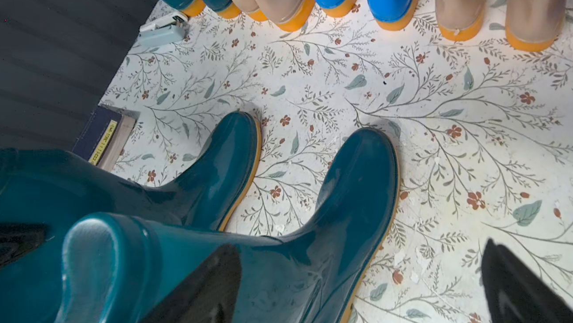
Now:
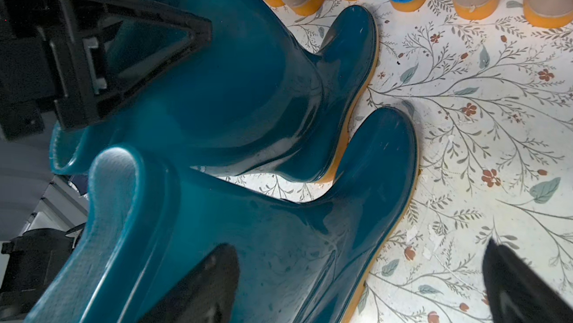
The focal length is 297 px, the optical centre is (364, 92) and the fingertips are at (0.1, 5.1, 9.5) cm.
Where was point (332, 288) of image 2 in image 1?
[320, 316]
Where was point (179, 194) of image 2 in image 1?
[160, 260]
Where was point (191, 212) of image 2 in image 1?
[172, 273]
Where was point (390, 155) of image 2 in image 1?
[371, 178]
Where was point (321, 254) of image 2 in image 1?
[306, 285]
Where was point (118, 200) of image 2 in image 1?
[95, 272]
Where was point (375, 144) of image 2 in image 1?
[356, 167]
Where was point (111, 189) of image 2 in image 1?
[87, 260]
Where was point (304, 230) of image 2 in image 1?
[288, 265]
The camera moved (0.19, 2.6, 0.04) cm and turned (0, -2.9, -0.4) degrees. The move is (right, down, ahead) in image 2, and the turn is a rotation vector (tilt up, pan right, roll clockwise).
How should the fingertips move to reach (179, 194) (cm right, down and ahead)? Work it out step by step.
Match in image 1: (160, 260)
Lens distortion: small
With the camera's turn undone = (160, 260) rotated by (0, 2.9, 0.4) degrees = (180, 253)
Shift in y = 253 - 194 = 59 px
Pixels from centre = 253 - 92 = 161 px
Depth = (focal length · move down - pixels from centre · move ahead) / shift = (297 · 2.6 - 161 · 0.04) / 59 = (772.2 - 6.44) / 59 = 765.76 / 59 = 13.0 cm
Right of the camera ≈ -8.1 cm
Down from the camera ≈ 4.2 cm
Offset = (right, down, depth) - fingertips = (-8.1, 4.2, 13.0) - (0.1, 5.1, 9.5) = (-8.2, -0.9, 3.5) cm
Between the fingers? no
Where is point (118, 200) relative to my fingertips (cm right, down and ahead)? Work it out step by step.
Match in image 1: (95, 272)
Lens distortion: small
With the camera's turn undone = (95, 272) rotated by (0, 2.9, 0.4) degrees = (120, 263)
Shift in y = 263 - 200 = 63 px
Pixels from centre = 263 - 92 = 171 px
Depth = (focal length · move down - pixels from centre · move ahead) / shift = (297 · 2.6 - 171 · 0.04) / 63 = (772.2 - 6.84) / 63 = 765.36 / 63 = 12.1 cm
Right of the camera ≈ -10.0 cm
Down from the camera ≈ 4.1 cm
Offset = (right, down, depth) - fingertips = (-10.0, 4.1, 12.1) - (0.1, 5.1, 9.5) = (-10.1, -1.0, 2.6) cm
Between the fingers? no
